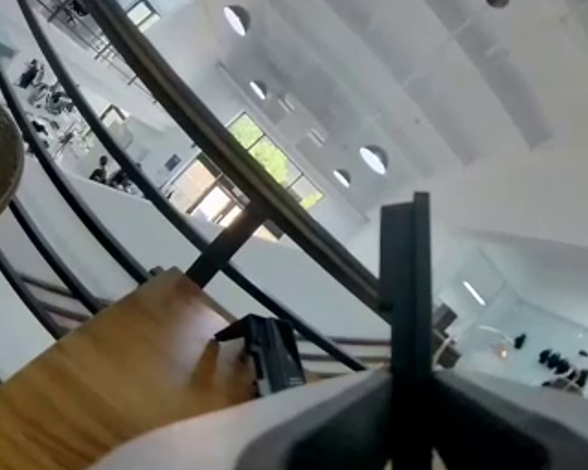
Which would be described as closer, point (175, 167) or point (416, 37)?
point (416, 37)

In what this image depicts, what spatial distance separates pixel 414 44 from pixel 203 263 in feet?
14.311

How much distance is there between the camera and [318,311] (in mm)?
2535

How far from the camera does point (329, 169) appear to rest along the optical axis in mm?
7082

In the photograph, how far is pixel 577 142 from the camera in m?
2.096

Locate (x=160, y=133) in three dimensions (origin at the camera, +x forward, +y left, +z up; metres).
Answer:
(7.122, 3.484, 2.509)

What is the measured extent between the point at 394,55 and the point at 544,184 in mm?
3166

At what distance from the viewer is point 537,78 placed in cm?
210.9

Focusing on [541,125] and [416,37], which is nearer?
[541,125]

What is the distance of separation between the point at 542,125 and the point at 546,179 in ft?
2.991

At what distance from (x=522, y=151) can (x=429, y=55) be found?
6.707ft

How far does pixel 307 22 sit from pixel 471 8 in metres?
3.430

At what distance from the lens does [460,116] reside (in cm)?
366.8

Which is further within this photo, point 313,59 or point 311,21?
point 313,59

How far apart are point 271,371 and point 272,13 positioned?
691.5 centimetres

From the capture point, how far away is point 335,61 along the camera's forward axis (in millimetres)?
5160

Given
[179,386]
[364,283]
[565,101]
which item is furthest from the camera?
[565,101]

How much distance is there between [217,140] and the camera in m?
0.757

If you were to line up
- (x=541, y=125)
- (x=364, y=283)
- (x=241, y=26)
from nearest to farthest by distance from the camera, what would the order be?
1. (x=364, y=283)
2. (x=541, y=125)
3. (x=241, y=26)

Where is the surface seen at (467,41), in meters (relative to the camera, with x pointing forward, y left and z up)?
(2.618, -1.984, 2.549)

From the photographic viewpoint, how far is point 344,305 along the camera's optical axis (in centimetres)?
264.1

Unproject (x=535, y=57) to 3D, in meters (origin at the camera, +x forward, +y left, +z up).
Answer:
(1.955, -2.461, 2.066)

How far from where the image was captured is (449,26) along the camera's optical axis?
2702mm
